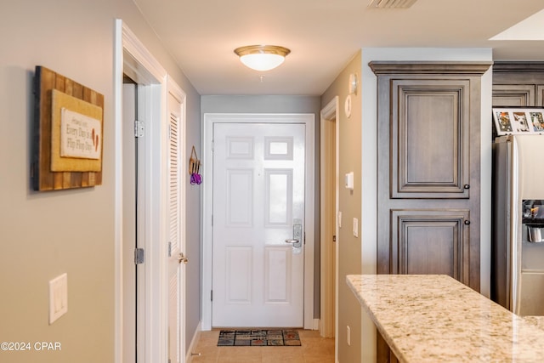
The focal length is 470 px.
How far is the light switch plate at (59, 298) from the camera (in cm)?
128.1
